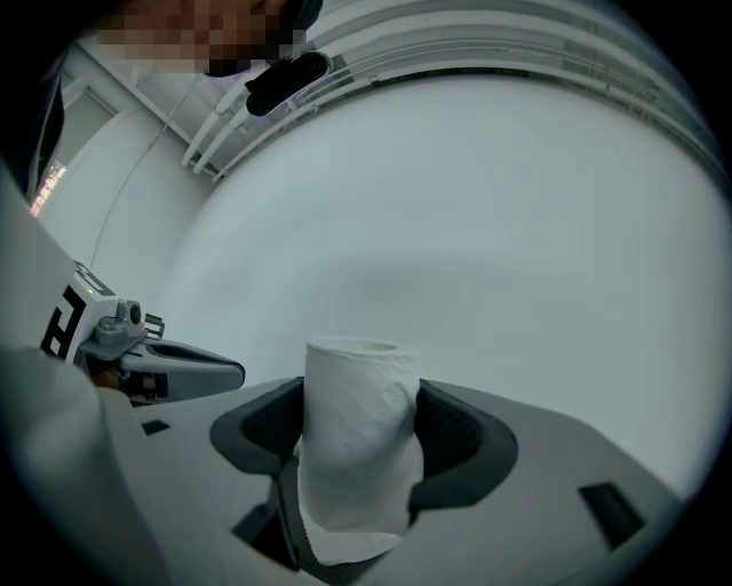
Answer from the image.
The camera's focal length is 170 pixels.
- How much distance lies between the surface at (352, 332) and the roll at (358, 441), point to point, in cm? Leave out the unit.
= 11.1
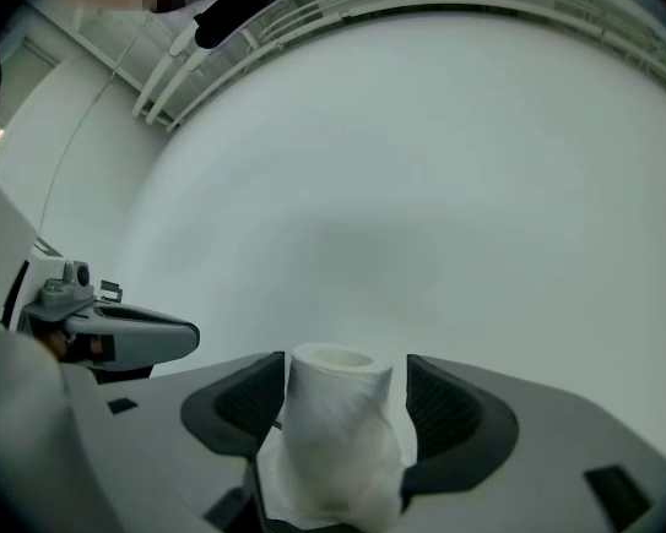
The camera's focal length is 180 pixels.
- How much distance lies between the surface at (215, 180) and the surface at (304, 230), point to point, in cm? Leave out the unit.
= 32.1
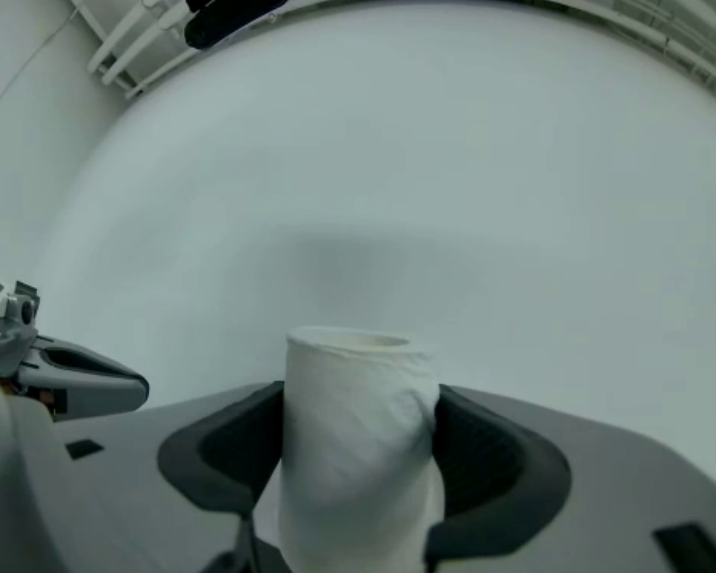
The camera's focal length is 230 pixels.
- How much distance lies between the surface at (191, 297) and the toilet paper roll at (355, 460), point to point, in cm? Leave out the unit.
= 24.2
